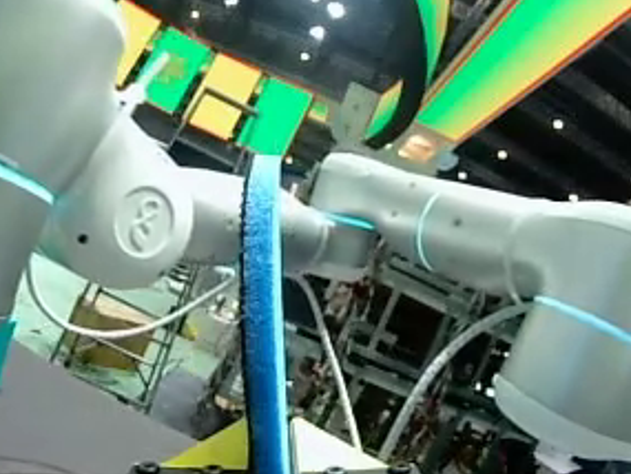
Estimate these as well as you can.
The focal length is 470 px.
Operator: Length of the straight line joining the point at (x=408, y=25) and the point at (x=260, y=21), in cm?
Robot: around 311.8cm
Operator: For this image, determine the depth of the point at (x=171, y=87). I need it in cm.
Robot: around 674.3cm
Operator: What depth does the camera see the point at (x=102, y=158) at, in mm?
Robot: around 250mm
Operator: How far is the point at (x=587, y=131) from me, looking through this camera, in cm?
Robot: around 584.4cm
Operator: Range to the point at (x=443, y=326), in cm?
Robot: around 224.0cm
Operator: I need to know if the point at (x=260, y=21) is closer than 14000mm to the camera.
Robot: yes
